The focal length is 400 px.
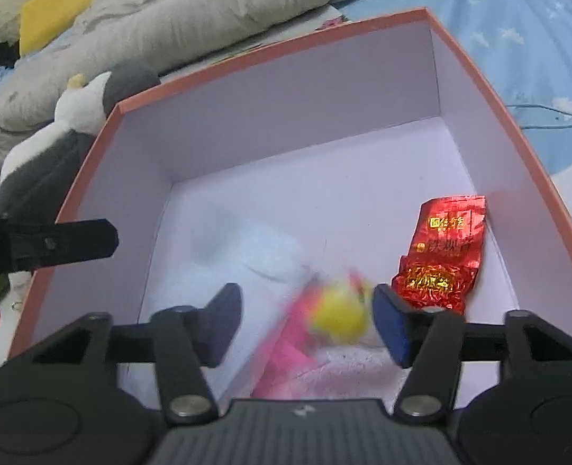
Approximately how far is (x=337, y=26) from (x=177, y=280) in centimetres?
25.8

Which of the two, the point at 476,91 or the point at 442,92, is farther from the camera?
the point at 442,92

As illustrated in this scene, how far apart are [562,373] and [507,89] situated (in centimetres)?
37.5

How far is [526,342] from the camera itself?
0.253 feet

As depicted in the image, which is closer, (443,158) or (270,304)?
(270,304)

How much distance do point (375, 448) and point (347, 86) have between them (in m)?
0.324

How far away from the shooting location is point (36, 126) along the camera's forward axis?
2.020 feet

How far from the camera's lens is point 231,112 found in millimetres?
354

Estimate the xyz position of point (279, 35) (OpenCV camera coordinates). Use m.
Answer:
(-0.012, -0.304, 0.555)

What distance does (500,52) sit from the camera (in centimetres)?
38.1

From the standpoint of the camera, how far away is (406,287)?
24.3 centimetres

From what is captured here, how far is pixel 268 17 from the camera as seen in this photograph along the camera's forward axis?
0.552 metres

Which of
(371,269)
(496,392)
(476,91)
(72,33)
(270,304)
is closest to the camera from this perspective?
(496,392)

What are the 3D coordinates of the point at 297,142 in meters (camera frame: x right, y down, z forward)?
(0.011, -0.088, 0.381)

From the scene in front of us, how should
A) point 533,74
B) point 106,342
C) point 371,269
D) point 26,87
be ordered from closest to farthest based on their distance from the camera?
point 106,342
point 371,269
point 533,74
point 26,87

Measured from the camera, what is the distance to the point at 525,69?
35.3 cm

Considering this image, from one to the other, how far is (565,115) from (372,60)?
0.661ft

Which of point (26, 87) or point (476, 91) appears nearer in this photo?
point (476, 91)

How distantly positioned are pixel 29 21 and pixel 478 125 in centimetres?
189.2

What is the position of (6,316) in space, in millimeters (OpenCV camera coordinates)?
(-354, 114, 398)

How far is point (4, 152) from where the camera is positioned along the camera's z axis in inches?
24.74

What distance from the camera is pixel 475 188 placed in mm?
286

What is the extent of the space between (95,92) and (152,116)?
0.137 meters
